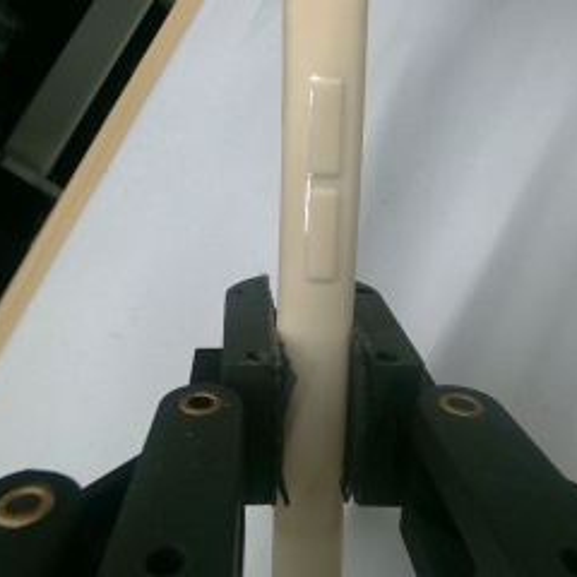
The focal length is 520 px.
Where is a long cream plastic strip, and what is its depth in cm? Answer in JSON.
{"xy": [323, 181], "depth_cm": 8.3}
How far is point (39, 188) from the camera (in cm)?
154.0
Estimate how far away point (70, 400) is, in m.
0.30
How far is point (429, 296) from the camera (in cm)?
19.5
